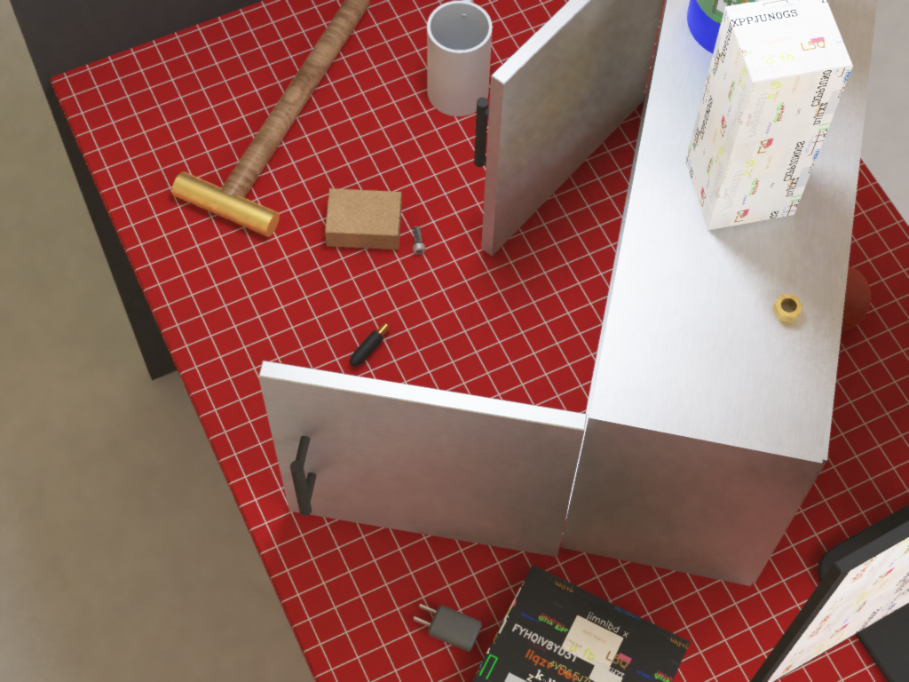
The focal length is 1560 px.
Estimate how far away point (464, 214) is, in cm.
160.7
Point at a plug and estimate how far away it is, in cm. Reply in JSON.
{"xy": [368, 345], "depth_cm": 152.3}
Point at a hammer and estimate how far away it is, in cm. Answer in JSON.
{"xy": [271, 134], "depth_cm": 161.9}
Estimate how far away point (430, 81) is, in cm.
163.6
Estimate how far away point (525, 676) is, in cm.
137.2
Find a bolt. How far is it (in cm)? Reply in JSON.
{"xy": [418, 242], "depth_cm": 158.0}
